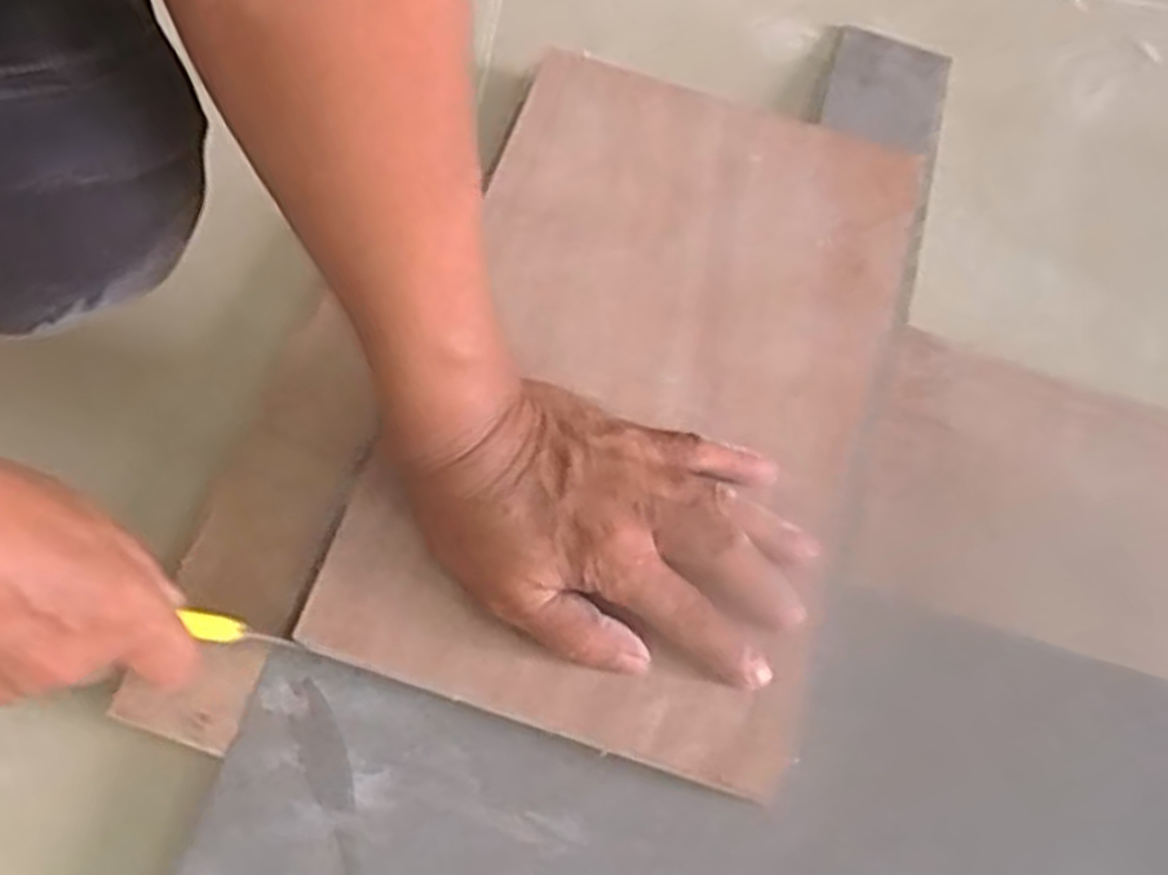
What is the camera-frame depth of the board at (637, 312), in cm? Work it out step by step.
Opposite edges: (755, 108), (547, 732)
True size parallel to the image plane ≈ 30.5 cm
Apparent size = √((755 − 547)² + (732 − 108)²) = 658 px
Focal length ≈ 1000 px
Depth = focal length × true size / apparent size = 1000 × 30.5 / 658 = 46.4 cm
